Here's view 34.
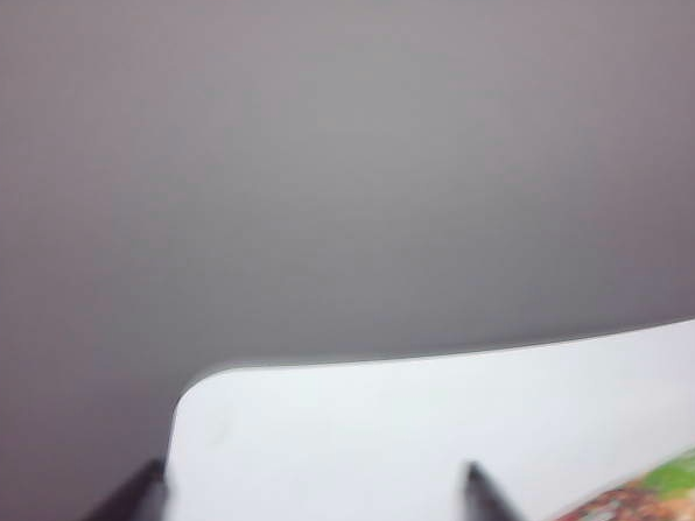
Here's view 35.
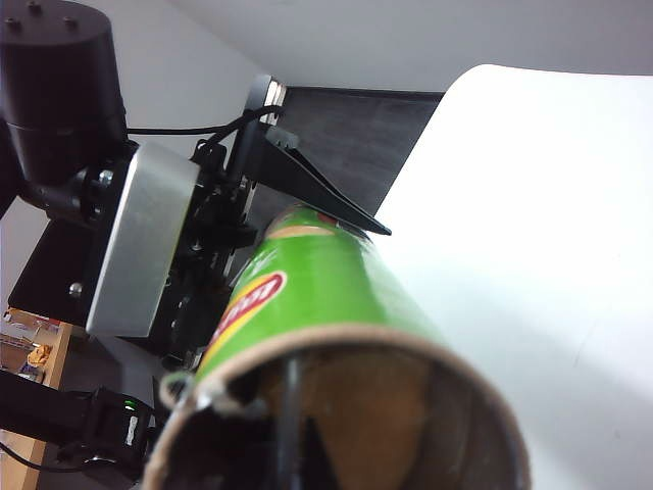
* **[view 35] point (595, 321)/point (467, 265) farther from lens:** Point (467, 265)
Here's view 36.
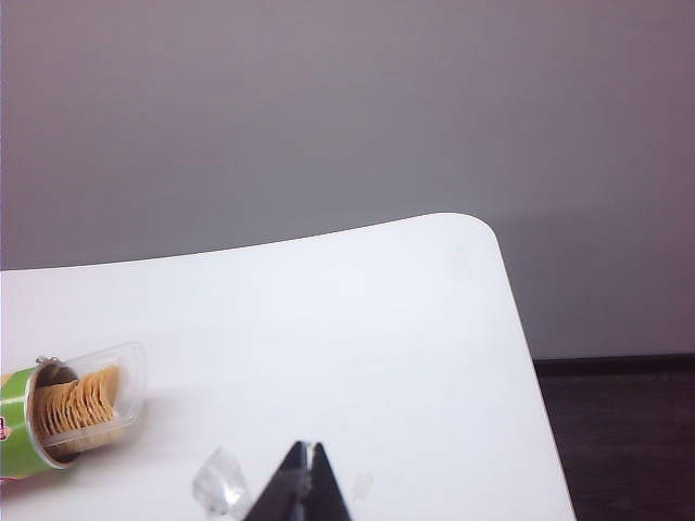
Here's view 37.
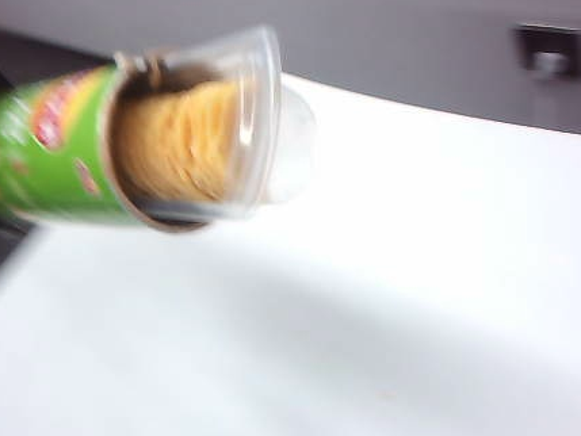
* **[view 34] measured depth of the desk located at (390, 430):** 431 mm
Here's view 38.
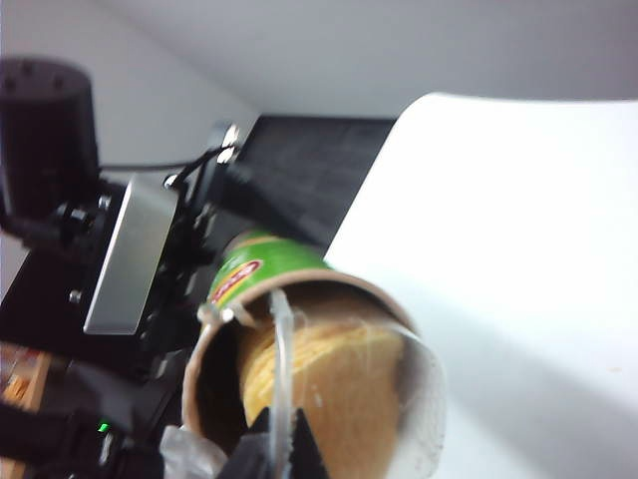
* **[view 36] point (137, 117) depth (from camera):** 786 mm
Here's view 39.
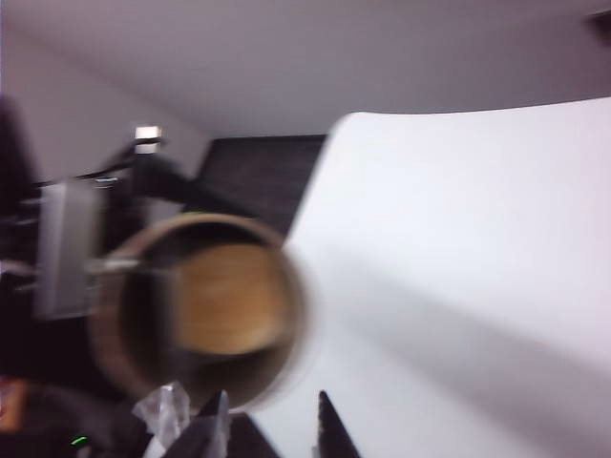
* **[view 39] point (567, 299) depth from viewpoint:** 323 mm
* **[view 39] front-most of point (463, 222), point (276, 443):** Point (463, 222)
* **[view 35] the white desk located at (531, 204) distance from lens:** 435 mm
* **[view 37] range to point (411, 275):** 421 mm
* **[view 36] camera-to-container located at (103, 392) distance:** 315 mm
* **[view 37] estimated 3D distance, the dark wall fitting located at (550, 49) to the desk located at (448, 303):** 635 mm
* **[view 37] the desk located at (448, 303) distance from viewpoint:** 397 mm
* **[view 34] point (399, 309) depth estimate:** 917 mm
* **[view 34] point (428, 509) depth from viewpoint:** 361 mm
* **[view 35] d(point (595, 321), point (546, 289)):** 49 mm
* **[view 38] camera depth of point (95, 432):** 514 mm
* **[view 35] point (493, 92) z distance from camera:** 552 mm
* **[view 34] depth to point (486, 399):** 460 mm
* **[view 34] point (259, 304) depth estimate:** 880 mm
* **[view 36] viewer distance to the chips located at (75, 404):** 309 mm
